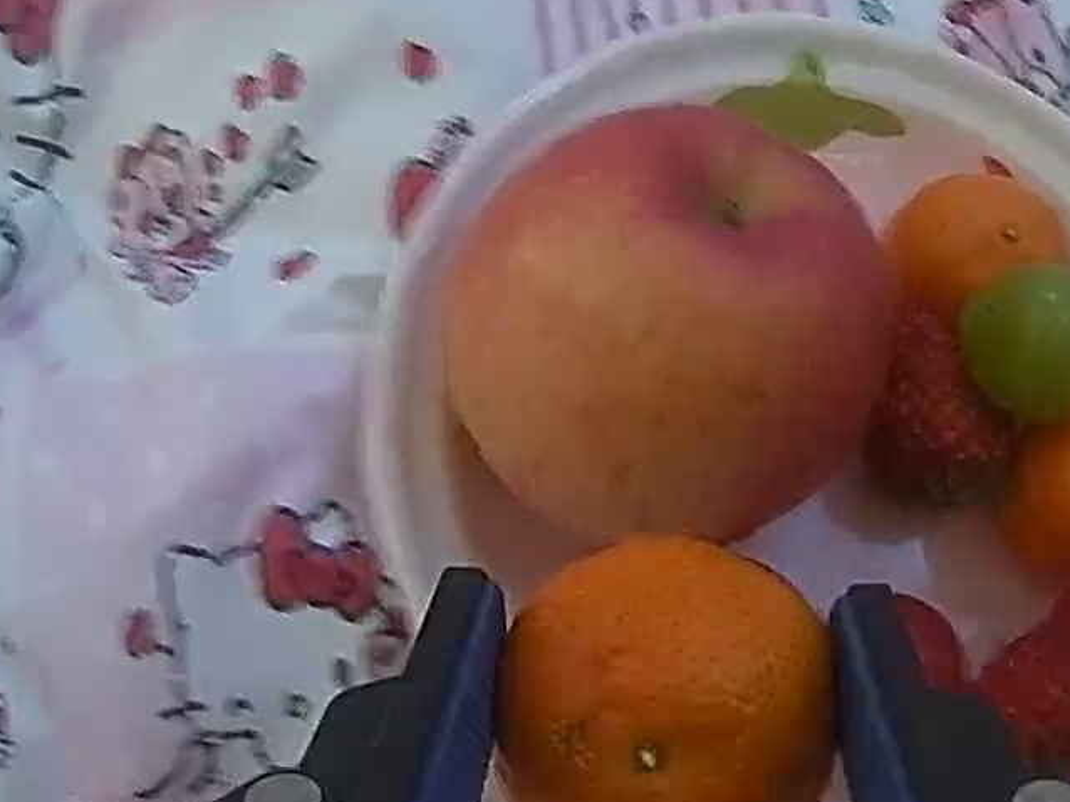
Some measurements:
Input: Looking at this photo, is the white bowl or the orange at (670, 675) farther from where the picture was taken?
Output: white bowl
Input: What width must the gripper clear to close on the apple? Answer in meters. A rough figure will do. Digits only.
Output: 0.08
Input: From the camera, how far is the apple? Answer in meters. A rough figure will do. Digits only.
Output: 0.15
